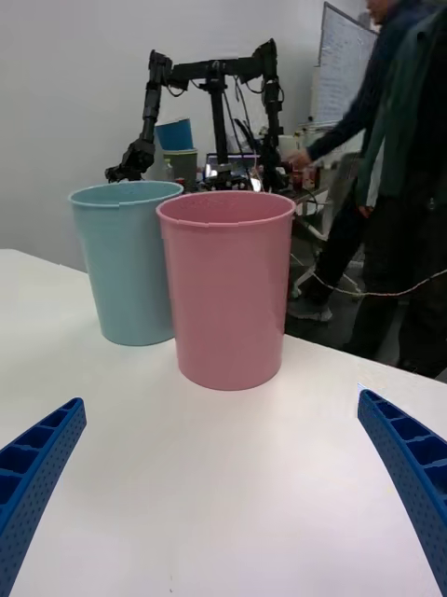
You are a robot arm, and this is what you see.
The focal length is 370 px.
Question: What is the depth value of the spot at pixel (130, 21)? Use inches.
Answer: roughly 69.6 inches

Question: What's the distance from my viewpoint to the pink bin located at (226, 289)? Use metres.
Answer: roughly 0.402 metres

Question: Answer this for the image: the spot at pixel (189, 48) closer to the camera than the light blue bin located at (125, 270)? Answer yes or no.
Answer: no

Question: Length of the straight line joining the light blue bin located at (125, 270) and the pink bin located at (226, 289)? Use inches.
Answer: roughly 7.0 inches

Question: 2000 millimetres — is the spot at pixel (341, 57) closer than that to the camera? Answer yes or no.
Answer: no

